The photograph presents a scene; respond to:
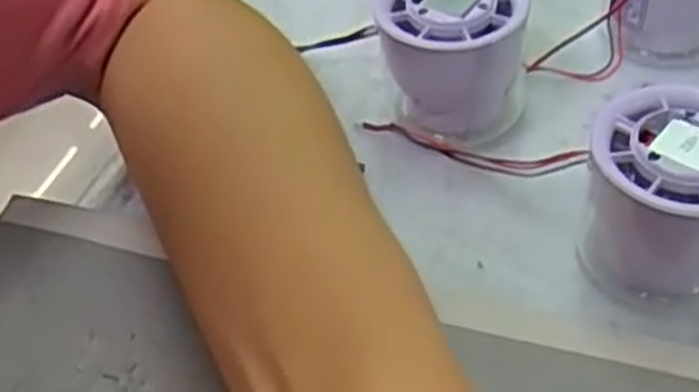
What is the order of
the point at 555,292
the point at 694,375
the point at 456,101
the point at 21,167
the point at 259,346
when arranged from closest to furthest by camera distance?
the point at 259,346 → the point at 694,375 → the point at 555,292 → the point at 456,101 → the point at 21,167

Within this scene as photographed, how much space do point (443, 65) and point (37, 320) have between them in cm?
16.5

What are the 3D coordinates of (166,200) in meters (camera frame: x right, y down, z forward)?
(-0.055, 0.001, 0.272)

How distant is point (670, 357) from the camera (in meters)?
0.27

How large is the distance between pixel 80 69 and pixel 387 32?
10.7 cm

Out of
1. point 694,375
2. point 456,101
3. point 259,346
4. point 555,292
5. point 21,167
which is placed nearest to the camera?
point 259,346

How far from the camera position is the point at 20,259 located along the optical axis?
31.9 cm

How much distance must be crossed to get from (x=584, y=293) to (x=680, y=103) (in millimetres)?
71

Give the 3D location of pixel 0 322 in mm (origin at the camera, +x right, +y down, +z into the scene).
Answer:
(-115, 42, 304)

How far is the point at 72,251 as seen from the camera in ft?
1.04

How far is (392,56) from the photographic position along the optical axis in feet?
1.08

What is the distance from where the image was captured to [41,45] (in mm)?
271

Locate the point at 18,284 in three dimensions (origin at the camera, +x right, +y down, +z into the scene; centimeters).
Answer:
(-11.3, 3.0, 31.4)

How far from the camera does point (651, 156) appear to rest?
25.8 cm

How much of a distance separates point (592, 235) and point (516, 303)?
0.04 m

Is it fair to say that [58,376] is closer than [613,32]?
Yes

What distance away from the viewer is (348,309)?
171 millimetres

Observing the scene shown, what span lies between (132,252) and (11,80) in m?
0.07

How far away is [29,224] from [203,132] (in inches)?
4.10

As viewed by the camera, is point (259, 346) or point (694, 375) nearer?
point (259, 346)

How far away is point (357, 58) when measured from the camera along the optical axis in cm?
38.2

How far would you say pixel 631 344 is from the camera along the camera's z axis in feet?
0.89

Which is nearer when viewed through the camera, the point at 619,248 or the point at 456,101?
the point at 619,248
